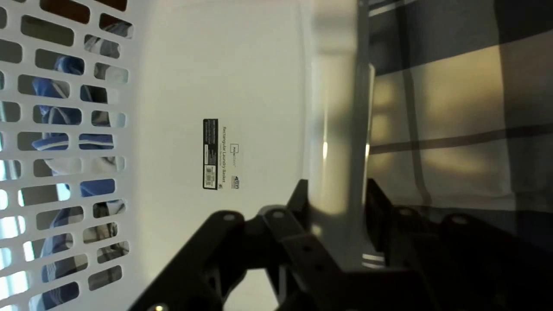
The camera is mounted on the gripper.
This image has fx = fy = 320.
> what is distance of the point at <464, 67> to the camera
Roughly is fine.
Approx. 295 mm.
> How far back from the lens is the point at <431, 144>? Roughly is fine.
Approx. 325 mm.
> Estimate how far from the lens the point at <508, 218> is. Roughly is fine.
Approx. 292 mm.
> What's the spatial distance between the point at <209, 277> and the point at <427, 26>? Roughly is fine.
Approx. 318 mm.
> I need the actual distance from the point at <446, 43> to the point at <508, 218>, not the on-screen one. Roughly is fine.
Approx. 173 mm.
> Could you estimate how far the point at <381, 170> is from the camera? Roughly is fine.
Approx. 363 mm.
